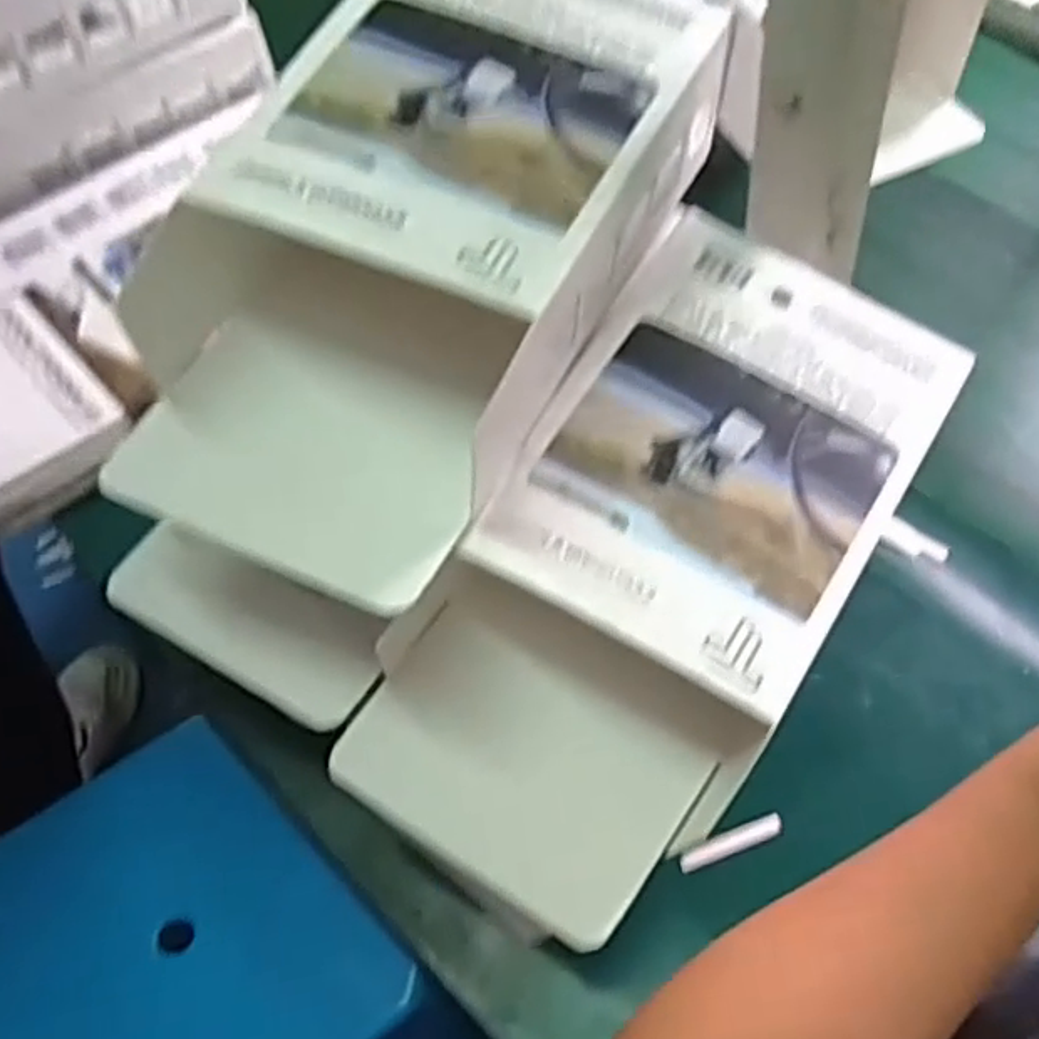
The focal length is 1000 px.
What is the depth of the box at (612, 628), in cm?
38.1
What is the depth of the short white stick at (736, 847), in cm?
43.8
